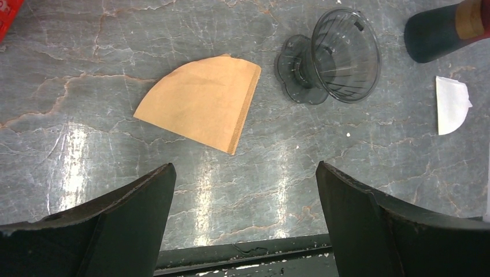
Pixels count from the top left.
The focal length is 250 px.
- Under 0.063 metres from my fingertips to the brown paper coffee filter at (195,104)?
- no
